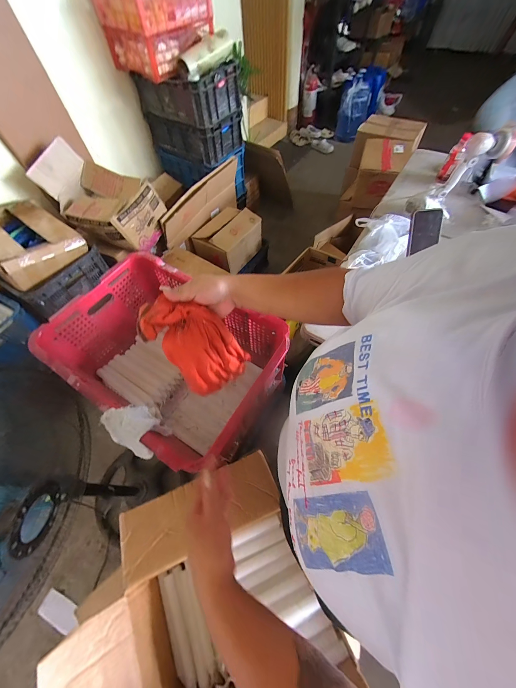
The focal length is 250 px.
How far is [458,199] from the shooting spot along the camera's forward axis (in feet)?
3.053

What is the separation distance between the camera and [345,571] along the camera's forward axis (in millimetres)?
201

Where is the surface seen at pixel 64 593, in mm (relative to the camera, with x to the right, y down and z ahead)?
(-814, 1050, 1055)

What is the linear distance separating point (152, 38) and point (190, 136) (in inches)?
16.40

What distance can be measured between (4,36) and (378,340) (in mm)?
1863

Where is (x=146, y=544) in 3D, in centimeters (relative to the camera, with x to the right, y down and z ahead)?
(-24.2, 43.6, 54.4)

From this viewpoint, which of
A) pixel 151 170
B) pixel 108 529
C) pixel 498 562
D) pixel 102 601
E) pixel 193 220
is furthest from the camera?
pixel 151 170

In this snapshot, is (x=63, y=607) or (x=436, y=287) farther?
(x=63, y=607)

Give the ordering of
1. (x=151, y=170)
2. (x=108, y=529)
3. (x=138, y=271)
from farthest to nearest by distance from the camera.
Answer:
(x=151, y=170) → (x=108, y=529) → (x=138, y=271)

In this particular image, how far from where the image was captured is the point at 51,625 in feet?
3.355

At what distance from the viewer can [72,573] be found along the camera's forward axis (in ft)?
3.569

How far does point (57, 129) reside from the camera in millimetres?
1238

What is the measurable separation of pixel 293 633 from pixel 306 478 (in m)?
0.200

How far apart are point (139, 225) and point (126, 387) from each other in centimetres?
85.6

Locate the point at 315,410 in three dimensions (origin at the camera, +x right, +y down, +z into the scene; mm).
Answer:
(59, 67, 254)

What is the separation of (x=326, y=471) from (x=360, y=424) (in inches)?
2.34

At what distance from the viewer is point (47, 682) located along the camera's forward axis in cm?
39.3

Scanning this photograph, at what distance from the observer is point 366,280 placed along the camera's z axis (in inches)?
12.92

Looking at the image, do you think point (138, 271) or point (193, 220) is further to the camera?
point (193, 220)

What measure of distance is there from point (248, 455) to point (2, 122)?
5.885 feet

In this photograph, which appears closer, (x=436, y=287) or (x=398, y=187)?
(x=436, y=287)

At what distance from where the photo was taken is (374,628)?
0.599ft

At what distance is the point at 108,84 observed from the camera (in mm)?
1535
